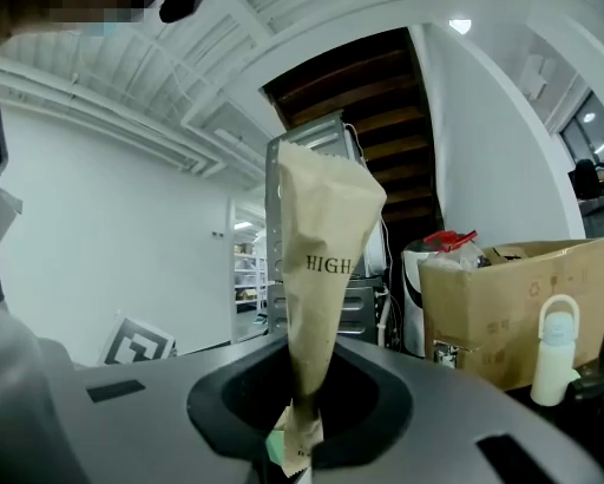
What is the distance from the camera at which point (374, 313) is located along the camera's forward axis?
0.603 metres

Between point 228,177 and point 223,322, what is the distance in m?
1.962

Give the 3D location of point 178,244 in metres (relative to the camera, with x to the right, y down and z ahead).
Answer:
(-1.340, 0.028, 1.734)

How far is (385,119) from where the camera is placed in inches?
49.73

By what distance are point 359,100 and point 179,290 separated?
8.133ft

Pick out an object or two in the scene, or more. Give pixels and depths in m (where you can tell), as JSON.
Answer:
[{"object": "cardboard box", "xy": [506, 302]}, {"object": "tan paper packet", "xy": [326, 256], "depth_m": 0.060}]

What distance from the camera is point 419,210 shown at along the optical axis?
183.7cm

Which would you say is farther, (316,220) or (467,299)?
(467,299)

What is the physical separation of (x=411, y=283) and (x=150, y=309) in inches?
91.13

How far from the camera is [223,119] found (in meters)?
1.552

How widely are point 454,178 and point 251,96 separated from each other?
1883 mm

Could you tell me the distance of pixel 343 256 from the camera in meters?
0.061

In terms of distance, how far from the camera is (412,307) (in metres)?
1.090

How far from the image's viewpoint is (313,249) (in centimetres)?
6.0

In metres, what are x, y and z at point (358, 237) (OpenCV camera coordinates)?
(0.020, -0.002, 0.063)

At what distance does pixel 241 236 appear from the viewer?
391.5cm

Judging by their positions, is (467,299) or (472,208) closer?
(467,299)

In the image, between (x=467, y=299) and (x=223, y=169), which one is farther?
(x=223, y=169)
